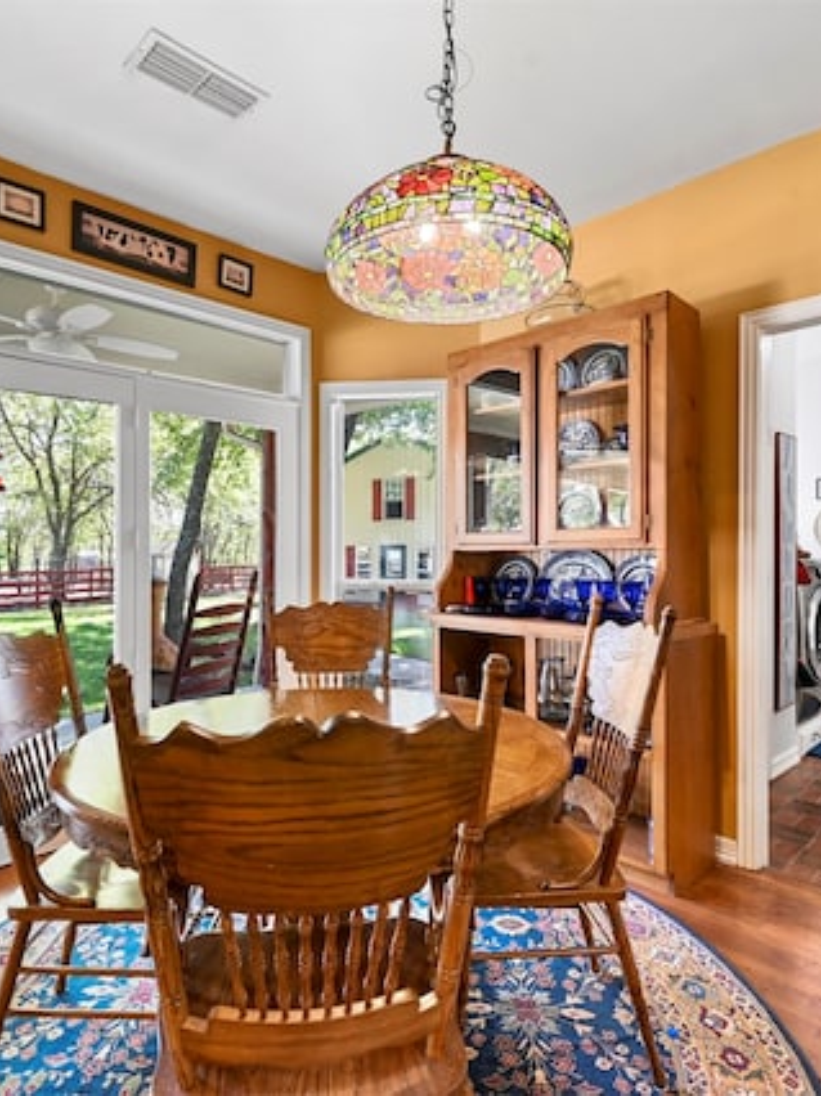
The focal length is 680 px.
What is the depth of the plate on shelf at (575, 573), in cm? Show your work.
Opposite edges: (538, 575), (614, 575)
Actual span ≈ 34.4 cm
Span in the image = 614 − 538 = 76 px
Depth = focal length × actual span ÷ span in the image = 680 × 34.4 ÷ 76 = 307.8 cm
